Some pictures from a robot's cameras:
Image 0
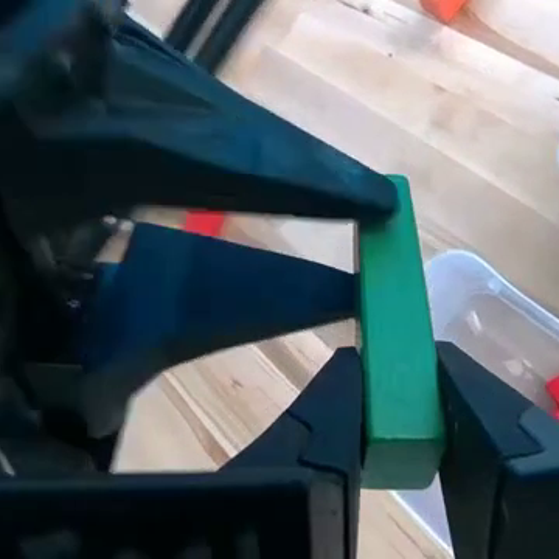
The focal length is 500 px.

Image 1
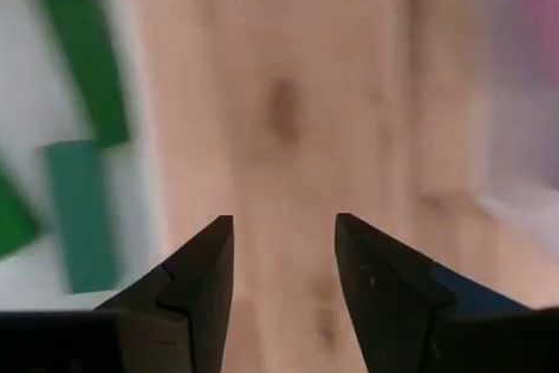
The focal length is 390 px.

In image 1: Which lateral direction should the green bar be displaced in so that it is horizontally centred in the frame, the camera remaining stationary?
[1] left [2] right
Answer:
[2]
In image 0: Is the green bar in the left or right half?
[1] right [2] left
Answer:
[1]
